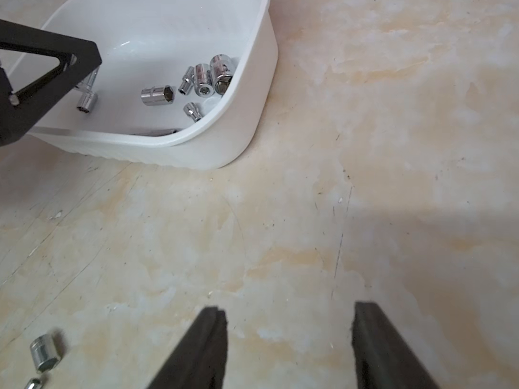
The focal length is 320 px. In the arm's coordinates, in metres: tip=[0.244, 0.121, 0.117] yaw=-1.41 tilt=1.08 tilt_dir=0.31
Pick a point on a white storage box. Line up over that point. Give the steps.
White storage box: pixel (160, 22)
Going straight down, the gripper lands at: (338, 354)
Offset right in the picture ≈ -0.158 m
Offset up in the picture ≈ 0.281 m
Picture right, in the arm's axes = (cos(yaw), sin(yaw)) = (cos(-1.41), sin(-1.41)) = (0.160, -0.987)
Picture up, in the arm's axes = (-sin(yaw), cos(yaw)) = (0.987, 0.160)
Move = offset right * picture right + offset up * picture up = -0.158 * (0.160, -0.987) + 0.281 * (0.987, 0.160) = (0.252, 0.201) m
New position = tip + move = (0.244, 0.121) + (0.252, 0.201) = (0.496, 0.322) m
Length of the move = sqrt(0.252^2 + 0.201^2) = 0.322 m
Lined up before moving (within 0.02 m)? 0.322 >= 0.02, so no
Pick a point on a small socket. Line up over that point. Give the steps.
Small socket: pixel (201, 72)
Going straight down, the gripper lands at: (338, 354)
Offset right in the picture ≈ -0.106 m
Offset up in the picture ≈ 0.213 m
Picture right, in the arm's axes = (cos(yaw), sin(yaw)) = (cos(-1.41), sin(-1.41)) = (0.160, -0.987)
Picture up, in the arm's axes = (-sin(yaw), cos(yaw)) = (0.987, 0.160)
Move = offset right * picture right + offset up * picture up = -0.106 * (0.160, -0.987) + 0.213 * (0.987, 0.160) = (0.193, 0.139) m
New position = tip + move = (0.244, 0.121) + (0.193, 0.139) = (0.437, 0.260) m
Length of the move = sqrt(0.193^2 + 0.139^2) = 0.238 m
Lined up before moving (within 0.02 m)? 0.238 >= 0.02, so no
